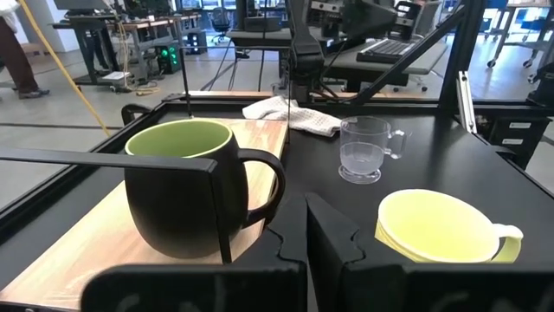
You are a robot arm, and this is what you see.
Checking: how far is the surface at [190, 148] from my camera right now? 0.275 m
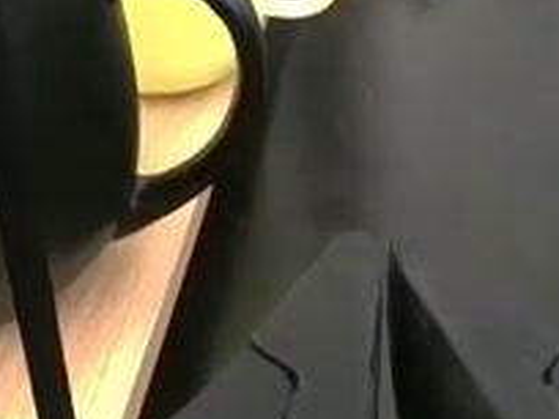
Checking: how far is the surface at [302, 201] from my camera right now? 0.374 m
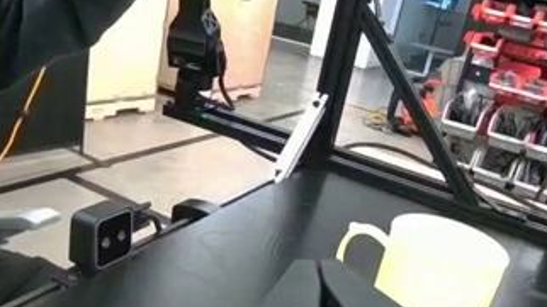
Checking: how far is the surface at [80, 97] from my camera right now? 2.630 m
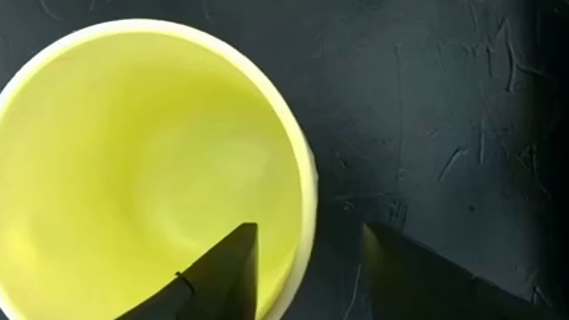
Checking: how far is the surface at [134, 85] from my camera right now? 0.117 m
